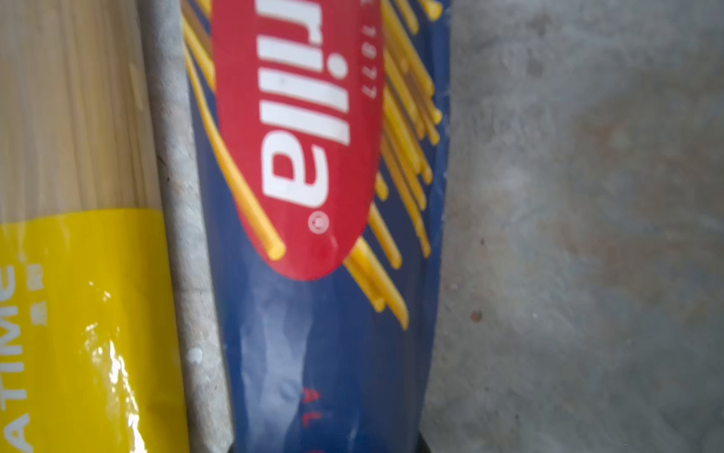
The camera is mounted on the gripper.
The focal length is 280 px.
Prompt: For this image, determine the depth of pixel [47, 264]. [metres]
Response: About 0.099 m from the camera.

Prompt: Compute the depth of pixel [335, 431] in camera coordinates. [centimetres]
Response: 6.1 cm from the camera.

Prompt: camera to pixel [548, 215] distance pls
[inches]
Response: I'd say 4.1 in.

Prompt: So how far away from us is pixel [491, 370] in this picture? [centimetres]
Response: I'd say 10.5 cm.

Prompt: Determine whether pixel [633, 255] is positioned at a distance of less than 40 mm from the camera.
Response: No.

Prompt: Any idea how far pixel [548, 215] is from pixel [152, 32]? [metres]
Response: Close to 0.184 m.

